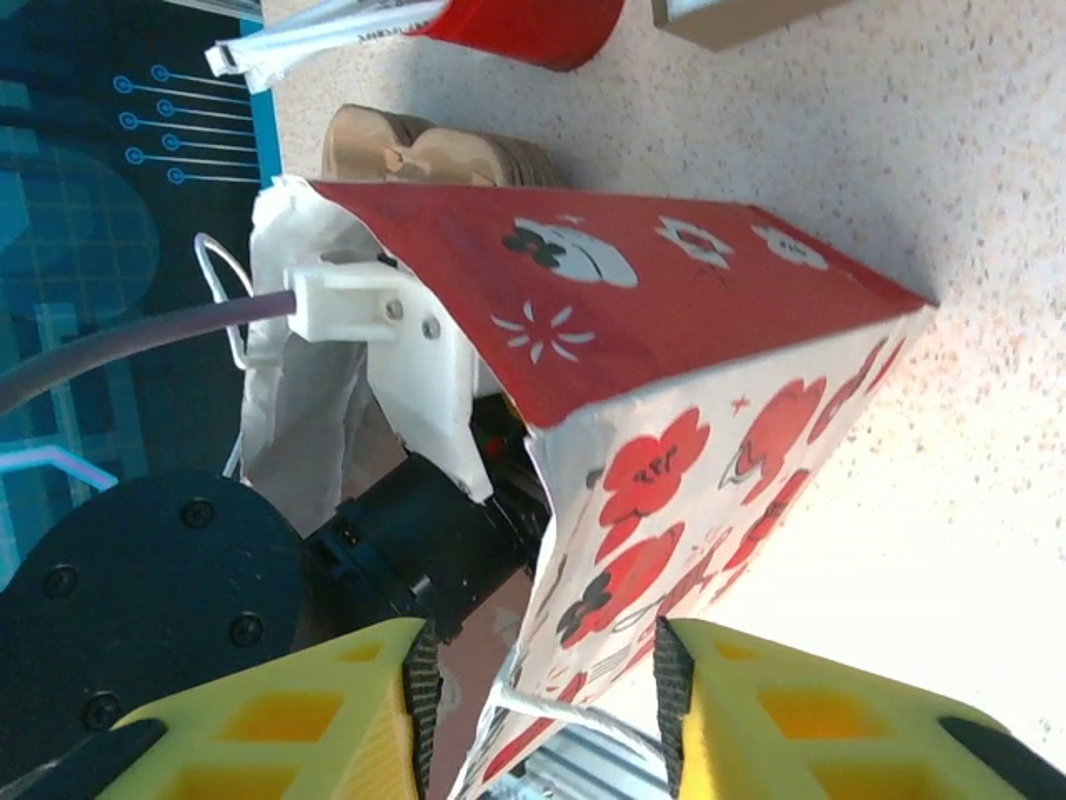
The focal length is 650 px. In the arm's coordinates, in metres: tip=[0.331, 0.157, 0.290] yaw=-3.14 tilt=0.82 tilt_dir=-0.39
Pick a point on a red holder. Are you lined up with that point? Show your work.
Red holder: at (553, 34)
Spot straight below the gripper: (991, 400)
Gap right in the picture ≈ -0.223 m
Gap up in the picture ≈ 0.197 m
Picture right, in the arm's axes = (cos(yaw), sin(yaw)) = (cos(-3.14), sin(-3.14)) = (-1.000, -0.002)
Picture up, in the arm's axes = (-sin(yaw), cos(yaw)) = (0.002, -1.000)
Move = gap right × picture right + gap up × picture up = -0.223 × (-1.000, -0.002) + 0.197 × (0.002, -1.000) = (0.223, -0.197) m
Goal = tip + move = (0.331, 0.157) + (0.223, -0.197) = (0.554, -0.040) m
Distance to move = √(0.223² + (-0.197)²) = 0.298 m
Lined up (within 0.02 m)? 0.298 ≥ 0.02, so no
